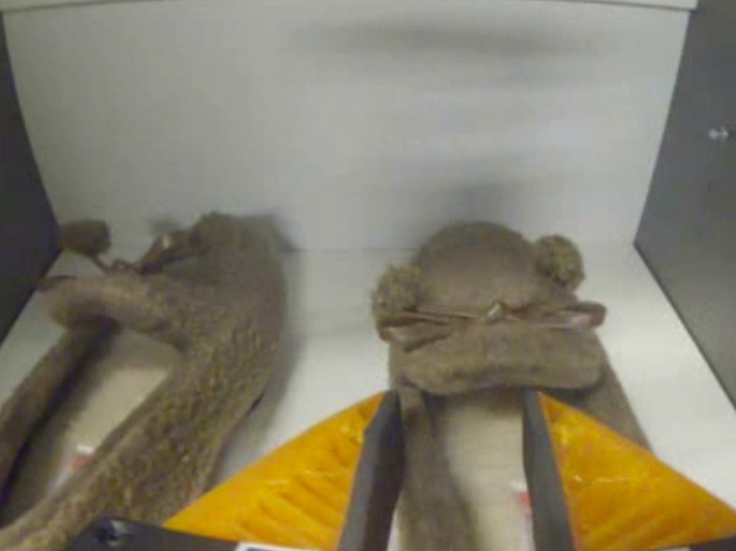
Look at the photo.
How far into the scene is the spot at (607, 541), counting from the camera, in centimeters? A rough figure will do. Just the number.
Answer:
9
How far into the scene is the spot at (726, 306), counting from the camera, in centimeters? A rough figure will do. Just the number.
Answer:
20
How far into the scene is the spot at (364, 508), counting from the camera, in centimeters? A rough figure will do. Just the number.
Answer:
10
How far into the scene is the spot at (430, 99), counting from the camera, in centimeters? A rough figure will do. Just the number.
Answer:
25
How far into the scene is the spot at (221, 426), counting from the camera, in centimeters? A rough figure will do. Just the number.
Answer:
19
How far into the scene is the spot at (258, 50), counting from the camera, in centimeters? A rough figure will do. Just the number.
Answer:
24
